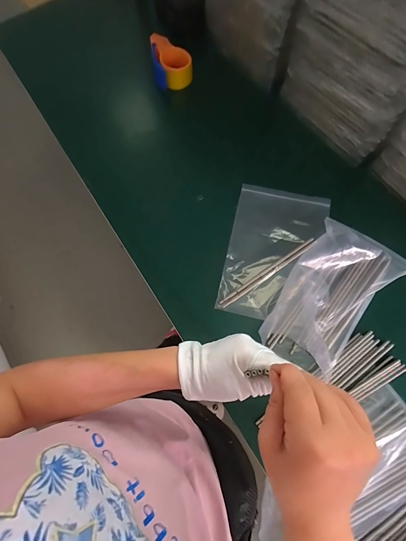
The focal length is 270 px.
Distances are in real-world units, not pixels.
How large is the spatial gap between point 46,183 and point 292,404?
168.4cm

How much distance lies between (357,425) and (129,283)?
157.5 cm

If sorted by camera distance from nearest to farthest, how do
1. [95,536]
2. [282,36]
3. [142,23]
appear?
[95,536] → [282,36] → [142,23]

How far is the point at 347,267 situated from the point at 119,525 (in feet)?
1.715

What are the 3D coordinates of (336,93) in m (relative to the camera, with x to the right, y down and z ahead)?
(0.268, -0.356, 0.549)

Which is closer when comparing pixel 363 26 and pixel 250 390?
pixel 250 390

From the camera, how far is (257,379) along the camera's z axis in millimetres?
275

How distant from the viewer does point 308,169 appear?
0.833 meters

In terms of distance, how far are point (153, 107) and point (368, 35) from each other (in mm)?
803

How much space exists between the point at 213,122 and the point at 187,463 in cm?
110.6

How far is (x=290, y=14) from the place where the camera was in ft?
1.735

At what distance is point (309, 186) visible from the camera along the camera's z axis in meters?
0.860

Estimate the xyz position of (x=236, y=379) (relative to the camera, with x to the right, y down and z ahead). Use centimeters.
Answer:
(3.3, 10.7, 26.8)

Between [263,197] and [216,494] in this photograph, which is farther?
[263,197]

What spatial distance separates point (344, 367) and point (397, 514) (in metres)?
0.211

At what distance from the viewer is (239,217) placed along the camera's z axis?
596mm

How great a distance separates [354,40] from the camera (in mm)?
479

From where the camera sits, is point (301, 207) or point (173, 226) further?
point (173, 226)

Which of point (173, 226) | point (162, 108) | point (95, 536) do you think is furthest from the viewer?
point (173, 226)

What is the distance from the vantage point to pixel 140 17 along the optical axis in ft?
2.779

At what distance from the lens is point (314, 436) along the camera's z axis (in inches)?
6.94

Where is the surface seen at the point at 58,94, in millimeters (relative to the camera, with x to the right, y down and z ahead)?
(-567, -693, 1074)

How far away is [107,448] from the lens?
26.8 cm
